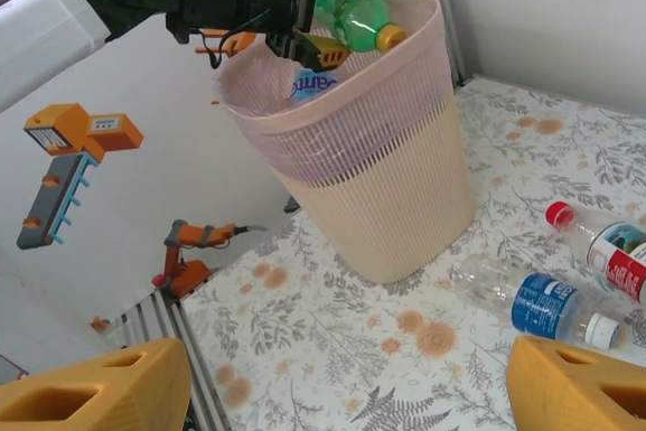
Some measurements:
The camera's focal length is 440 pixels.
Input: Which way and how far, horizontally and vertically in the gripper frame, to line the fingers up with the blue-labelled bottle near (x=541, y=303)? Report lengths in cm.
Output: 19.3 to the right; 21.3 down
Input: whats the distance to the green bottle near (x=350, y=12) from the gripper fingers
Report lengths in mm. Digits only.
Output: 445
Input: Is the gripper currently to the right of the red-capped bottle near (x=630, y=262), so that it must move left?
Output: No
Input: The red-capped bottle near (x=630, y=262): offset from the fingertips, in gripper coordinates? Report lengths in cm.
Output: 27.7 to the right; 17.2 down; 28.7 forward
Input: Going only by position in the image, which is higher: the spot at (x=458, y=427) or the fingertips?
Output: The fingertips
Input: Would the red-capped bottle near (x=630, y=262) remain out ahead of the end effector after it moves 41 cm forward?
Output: No
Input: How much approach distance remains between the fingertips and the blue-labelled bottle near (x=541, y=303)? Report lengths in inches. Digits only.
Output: 10.8
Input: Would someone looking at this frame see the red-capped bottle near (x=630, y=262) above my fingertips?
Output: Yes
